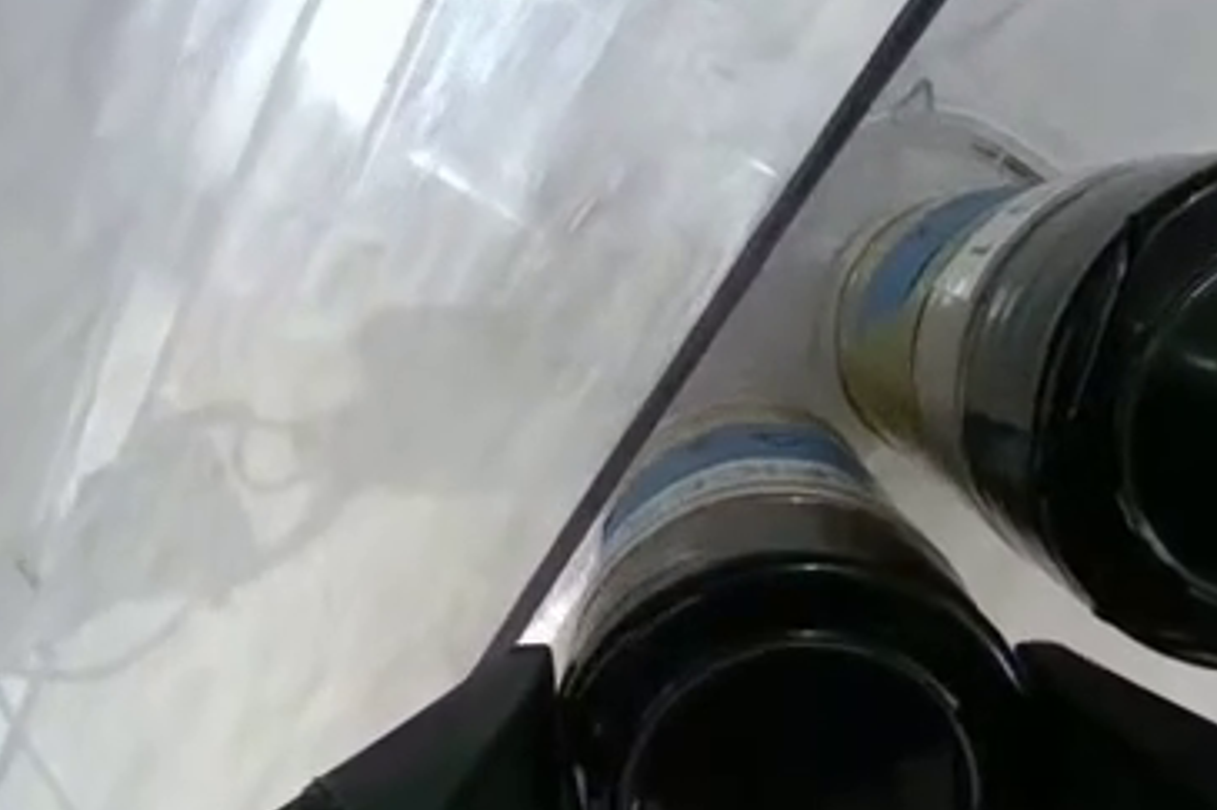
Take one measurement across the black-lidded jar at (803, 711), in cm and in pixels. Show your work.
True size ≈ 4.0 cm
Edges: (561, 711), (1021, 711)
Size in the image = 1021 − 561 = 460 px
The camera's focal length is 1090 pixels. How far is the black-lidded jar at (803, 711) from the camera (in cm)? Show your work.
Distance from the camera = focal length × true size ÷ size in the image = 1090 × 4.0 ÷ 460 = 9.5 cm
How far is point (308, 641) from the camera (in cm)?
21.9
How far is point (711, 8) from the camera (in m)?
0.195
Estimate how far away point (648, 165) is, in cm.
20.1
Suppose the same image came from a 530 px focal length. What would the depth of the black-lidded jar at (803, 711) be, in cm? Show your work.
Distance from the camera = focal length × true size ÷ size in the image = 530 × 4.0 ÷ 460 = 4.6 cm
